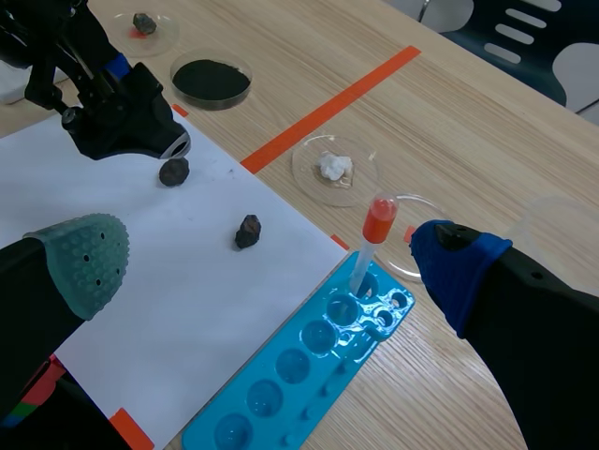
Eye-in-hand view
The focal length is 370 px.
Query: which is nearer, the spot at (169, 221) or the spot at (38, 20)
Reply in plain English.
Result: the spot at (38, 20)
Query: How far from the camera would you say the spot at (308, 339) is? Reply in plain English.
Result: Approximately 0.265 m.
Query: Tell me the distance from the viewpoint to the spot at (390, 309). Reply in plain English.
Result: The spot at (390, 309) sits about 0.277 m away.
